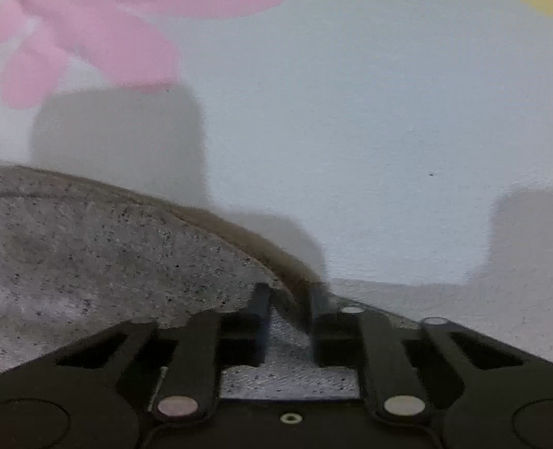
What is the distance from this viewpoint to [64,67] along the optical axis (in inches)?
7.91

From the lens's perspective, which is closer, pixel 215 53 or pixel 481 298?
pixel 481 298

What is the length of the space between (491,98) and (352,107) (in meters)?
0.081

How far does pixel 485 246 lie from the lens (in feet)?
0.510

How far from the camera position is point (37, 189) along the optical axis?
16.8 cm

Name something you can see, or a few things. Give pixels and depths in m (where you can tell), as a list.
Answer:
- pants (47,264)
- pink flower (109,7): 0.212 m
- bed (392,136): 0.173 m

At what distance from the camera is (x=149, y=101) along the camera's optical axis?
188 millimetres

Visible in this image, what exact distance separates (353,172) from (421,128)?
4.3 centimetres

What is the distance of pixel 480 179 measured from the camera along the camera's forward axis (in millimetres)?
165

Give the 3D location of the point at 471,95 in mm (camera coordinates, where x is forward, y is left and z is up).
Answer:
(177, -105, 69)

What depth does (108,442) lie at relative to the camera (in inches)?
1.98

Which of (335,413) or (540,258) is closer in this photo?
(335,413)

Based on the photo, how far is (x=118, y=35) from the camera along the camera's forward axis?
0.666ft

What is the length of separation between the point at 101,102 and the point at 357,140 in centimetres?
14.2

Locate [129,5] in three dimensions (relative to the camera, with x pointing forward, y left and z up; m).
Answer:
(0.210, 0.101, 0.145)

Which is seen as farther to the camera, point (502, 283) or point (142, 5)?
point (142, 5)

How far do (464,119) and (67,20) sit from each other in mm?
269

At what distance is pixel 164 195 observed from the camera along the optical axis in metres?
0.173
